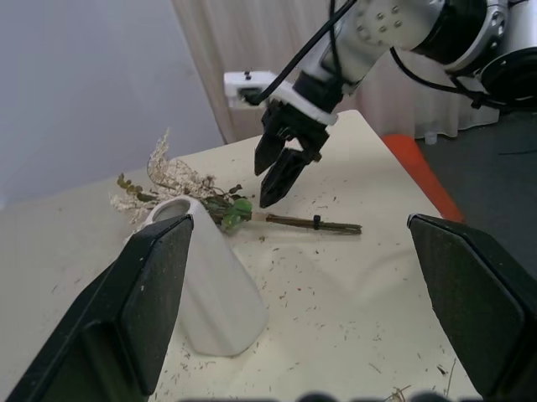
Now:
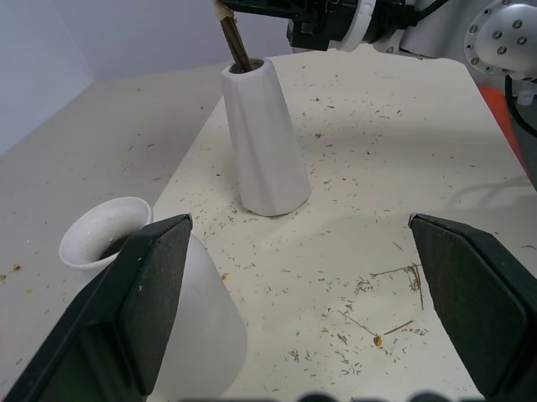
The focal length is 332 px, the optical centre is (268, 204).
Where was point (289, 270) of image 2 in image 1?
out of view
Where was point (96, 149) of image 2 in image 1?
[24, 303]
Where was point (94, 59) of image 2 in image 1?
[17, 199]
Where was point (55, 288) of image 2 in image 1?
out of view
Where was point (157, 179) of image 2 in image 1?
hidden
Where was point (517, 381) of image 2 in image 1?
on the gripper
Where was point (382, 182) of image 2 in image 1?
[310, 286]
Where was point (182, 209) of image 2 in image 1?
hidden
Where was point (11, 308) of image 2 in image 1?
out of view
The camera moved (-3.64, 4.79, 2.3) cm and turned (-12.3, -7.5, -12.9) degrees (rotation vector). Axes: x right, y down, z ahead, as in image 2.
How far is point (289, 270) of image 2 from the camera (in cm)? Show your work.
In image 1: out of view, so can't triangulate
Depth by eye ≈ 27.9 cm
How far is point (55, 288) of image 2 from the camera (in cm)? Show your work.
In image 1: out of view, so can't triangulate
Depth by eye ≈ 31.8 cm
